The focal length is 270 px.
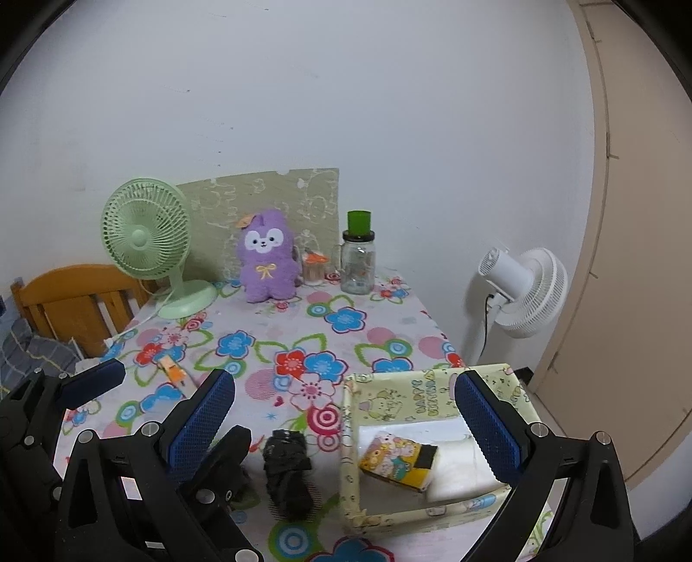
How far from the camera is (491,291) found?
0.712 metres

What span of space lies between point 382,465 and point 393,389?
0.272 feet

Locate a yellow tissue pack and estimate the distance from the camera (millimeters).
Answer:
(398,463), 225 millimeters

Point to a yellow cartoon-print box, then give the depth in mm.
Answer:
(398, 400), 276 mm

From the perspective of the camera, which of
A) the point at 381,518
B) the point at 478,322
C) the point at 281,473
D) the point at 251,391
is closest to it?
the point at 381,518

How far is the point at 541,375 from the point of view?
1.074 m

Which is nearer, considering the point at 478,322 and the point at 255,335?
the point at 255,335

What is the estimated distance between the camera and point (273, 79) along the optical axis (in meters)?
0.472

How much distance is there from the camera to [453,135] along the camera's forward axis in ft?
1.953

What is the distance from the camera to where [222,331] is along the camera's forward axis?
0.493m

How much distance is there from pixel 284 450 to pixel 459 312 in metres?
0.802

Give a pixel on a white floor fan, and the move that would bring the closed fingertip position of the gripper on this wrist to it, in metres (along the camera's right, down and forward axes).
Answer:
(523, 294), offset (0.515, -0.042, 0.510)

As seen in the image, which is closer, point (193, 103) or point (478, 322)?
point (193, 103)

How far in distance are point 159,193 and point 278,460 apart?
0.479 meters

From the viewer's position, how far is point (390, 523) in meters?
0.131

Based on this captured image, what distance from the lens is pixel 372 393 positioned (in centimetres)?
27.1

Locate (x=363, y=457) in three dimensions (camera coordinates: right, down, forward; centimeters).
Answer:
(2.1, 17.0, 24.5)

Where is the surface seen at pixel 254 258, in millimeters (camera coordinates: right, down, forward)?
(-200, -86, 573)

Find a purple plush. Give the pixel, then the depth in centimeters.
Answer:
(268,255), 57.5 centimeters

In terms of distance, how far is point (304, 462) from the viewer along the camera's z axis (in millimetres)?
234

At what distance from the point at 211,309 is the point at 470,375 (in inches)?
23.22
